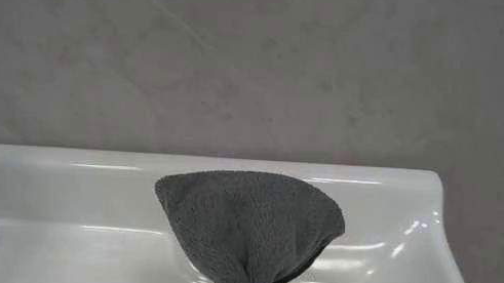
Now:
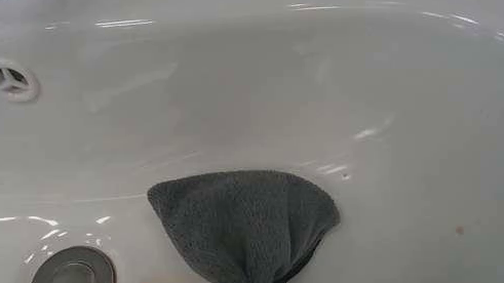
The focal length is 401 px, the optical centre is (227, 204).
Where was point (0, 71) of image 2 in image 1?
out of view
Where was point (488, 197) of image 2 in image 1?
out of view
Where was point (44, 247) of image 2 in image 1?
out of view
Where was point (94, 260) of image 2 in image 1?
out of view
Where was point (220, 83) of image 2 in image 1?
out of view
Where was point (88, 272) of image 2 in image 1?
out of view
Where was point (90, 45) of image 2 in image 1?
out of view
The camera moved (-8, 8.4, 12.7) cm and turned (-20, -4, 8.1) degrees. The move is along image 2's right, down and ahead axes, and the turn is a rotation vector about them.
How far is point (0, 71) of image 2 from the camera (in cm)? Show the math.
Same point in image 1: out of view, so can't triangulate
Estimated depth ≈ 22.0 cm
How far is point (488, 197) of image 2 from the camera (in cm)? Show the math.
Same point in image 1: out of view, so can't triangulate
Estimated depth ≈ 18.2 cm
